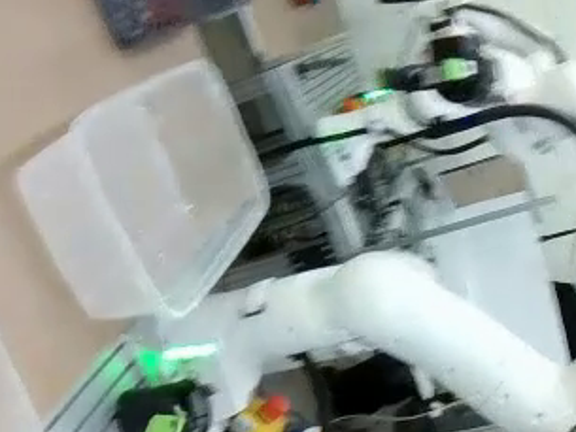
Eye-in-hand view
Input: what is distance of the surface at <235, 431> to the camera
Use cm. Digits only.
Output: 105.4
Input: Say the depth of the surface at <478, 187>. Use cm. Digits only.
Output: 217.1
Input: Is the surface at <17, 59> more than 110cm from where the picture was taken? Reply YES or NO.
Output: NO
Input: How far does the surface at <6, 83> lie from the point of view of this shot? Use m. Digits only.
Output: 0.637
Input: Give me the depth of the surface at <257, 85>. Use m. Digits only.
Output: 1.751
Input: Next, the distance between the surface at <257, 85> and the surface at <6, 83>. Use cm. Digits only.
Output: 114.9
